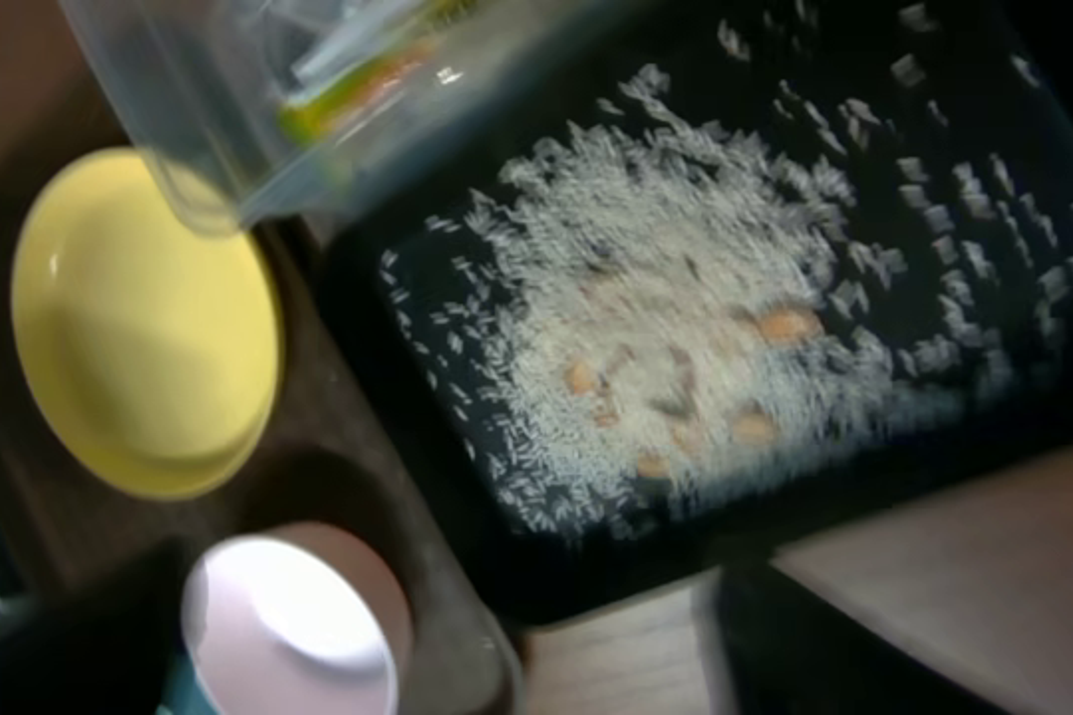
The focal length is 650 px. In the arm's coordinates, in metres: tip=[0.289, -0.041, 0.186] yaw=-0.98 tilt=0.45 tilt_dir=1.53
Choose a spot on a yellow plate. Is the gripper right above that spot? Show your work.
Yellow plate: pixel (144, 308)
Where the gripper would land: (607, 367)
Error right in the picture ~ -0.254 m
Error up in the picture ~ 0.013 m
Picture right, in the arm's axes = (cos(yaw), sin(yaw)) = (cos(-0.98), sin(-0.98)) = (0.557, -0.830)
Picture up, in the arm's axes = (-sin(yaw), cos(yaw)) = (0.830, 0.557)
Move = error right * picture right + error up * picture up = -0.254 * (0.557, -0.830) + 0.013 * (0.830, 0.557) = (-0.131, 0.218) m
New position = tip + move = (0.289, -0.041) + (-0.131, 0.218) = (0.158, 0.177) m
Distance to move = sqrt((-0.131)**2 + 0.218**2) = 0.254 m
Lined up (within 0.02 m)? 0.254 >= 0.02, so no
